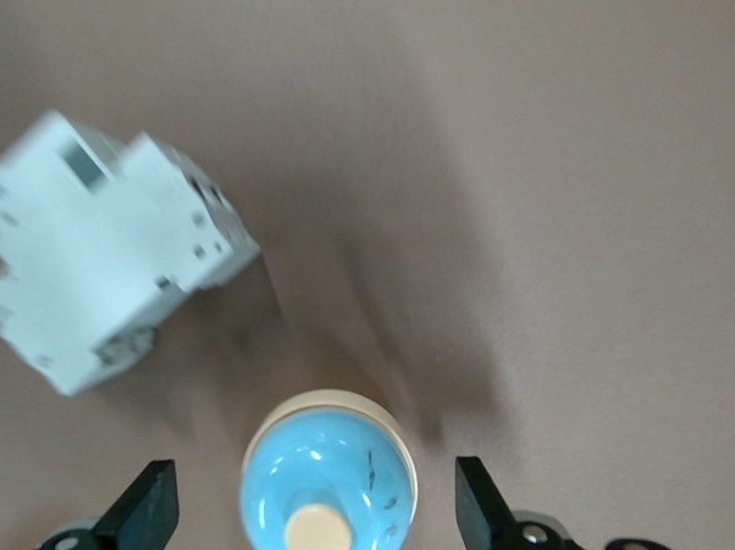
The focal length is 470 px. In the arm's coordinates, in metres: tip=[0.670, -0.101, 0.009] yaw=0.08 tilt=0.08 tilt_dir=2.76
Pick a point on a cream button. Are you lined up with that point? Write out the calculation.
Cream button: pixel (318, 539)
Going straight down, the gripper lands at: (316, 466)
Gap right in the image ≈ 0.004 m
Gap up in the image ≈ -0.010 m
Image right, in the arm's axes = (cos(yaw), sin(yaw)) = (cos(0.08), sin(0.08)) = (0.997, 0.080)
Image up, in the arm's axes = (-sin(yaw), cos(yaw)) = (-0.080, 0.997)
Move = gap right * image right + gap up * image up = 0.004 * (0.997, 0.080) + (-0.010) * (-0.080, 0.997) = (0.005, -0.010) m
New position = tip + move = (0.670, -0.101) + (0.005, -0.010) = (0.675, -0.111) m
Length of the move = sqrt(0.005^2 + (-0.010)^2) = 0.011 m
Lined up (within 0.02 m)? 0.011 < 0.02, so yes
